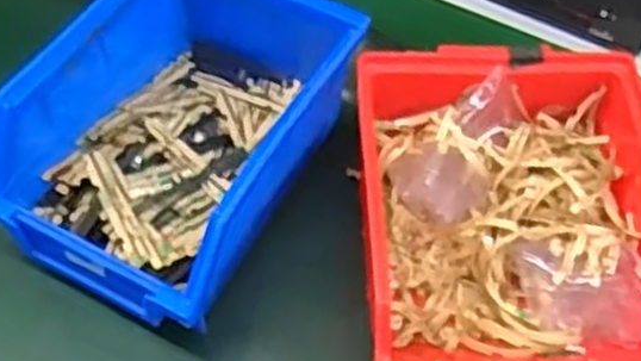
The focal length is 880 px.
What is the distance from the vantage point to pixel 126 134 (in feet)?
1.30

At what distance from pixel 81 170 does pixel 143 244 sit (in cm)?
4.4

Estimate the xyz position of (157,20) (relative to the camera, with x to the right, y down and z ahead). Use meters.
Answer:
(-0.075, -0.074, 0.406)

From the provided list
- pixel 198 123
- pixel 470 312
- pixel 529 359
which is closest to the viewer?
pixel 529 359

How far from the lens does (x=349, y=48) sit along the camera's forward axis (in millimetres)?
362

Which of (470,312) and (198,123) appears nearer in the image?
(470,312)

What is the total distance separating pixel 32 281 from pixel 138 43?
11.3 cm

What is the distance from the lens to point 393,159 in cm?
37.6

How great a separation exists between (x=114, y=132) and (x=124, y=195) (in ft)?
0.10

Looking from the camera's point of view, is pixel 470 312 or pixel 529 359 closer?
pixel 529 359

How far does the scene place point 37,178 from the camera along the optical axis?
0.38 metres

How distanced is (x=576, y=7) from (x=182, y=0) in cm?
22.1

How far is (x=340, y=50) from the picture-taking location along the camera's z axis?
1.179 feet

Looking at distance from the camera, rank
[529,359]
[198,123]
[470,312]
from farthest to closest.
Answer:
[198,123] → [470,312] → [529,359]

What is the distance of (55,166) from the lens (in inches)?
14.94

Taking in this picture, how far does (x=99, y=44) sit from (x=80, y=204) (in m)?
0.07

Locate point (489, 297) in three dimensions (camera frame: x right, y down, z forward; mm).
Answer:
(70, 48, 369)

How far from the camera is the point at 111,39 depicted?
1.250 feet

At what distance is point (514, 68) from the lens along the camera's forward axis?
0.38m

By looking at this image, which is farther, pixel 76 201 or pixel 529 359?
pixel 76 201

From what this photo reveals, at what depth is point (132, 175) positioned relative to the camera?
1.272ft

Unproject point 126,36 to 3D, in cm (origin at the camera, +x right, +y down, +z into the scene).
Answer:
(-8.5, -6.4, 39.0)

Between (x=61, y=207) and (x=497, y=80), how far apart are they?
19.2 centimetres
